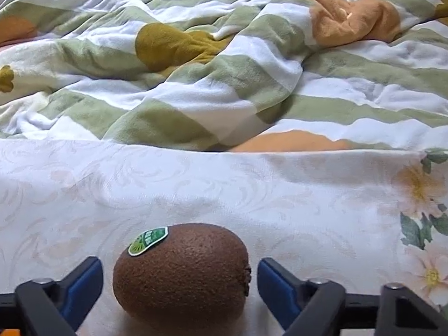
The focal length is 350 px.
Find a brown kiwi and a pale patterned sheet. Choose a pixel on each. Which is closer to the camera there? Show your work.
Brown kiwi: at (187, 285), depth ≈ 12.0 cm
Pale patterned sheet: at (21, 209), depth ≈ 21.8 cm
Comparison: 12.0 < 21.8
Closer to the camera: brown kiwi
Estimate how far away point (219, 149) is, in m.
0.43
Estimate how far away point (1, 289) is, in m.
0.19
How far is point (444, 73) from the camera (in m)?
0.45
